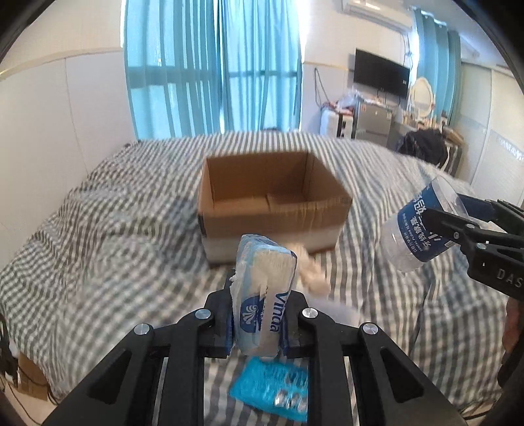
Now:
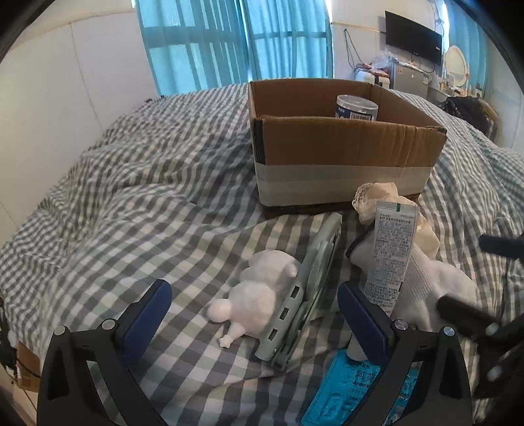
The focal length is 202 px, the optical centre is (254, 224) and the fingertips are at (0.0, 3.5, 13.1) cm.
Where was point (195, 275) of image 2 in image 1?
[166, 304]
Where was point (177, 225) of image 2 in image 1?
[154, 272]
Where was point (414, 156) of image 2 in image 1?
[318, 224]
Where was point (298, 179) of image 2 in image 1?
[227, 247]
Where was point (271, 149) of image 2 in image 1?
[210, 230]
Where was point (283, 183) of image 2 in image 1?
[220, 248]
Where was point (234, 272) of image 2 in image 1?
[190, 304]
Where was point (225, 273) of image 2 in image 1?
[184, 304]
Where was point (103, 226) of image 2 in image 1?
[102, 269]
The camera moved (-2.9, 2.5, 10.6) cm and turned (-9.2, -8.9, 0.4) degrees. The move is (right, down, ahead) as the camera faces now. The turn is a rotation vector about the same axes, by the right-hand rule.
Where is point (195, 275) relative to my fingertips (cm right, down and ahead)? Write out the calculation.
Match in image 1: (166, 304)
Lens distortion: too large to triangulate
Depth ~ 14.4 cm
Right of the camera ~ -4.4 cm
Down from the camera ~ 3.8 cm
From the fingertips = (right, down, depth) - fingertips = (-4.4, 3.8, 14.4) - (0.0, 3.5, 13.1) = (-4.4, 0.3, 1.3) cm
Between the fingers? maybe
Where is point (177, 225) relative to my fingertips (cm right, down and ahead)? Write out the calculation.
Match in image 1: (154, 272)
Lens distortion: too large to triangulate
Depth ~ 17.9 cm
Right of the camera ~ -7.1 cm
Down from the camera ~ 0.1 cm
From the fingertips = (right, down, depth) - fingertips = (-7.1, 0.1, 17.9) - (0.0, 3.5, 13.1) = (-7.1, -3.4, 4.8) cm
Between the fingers? no
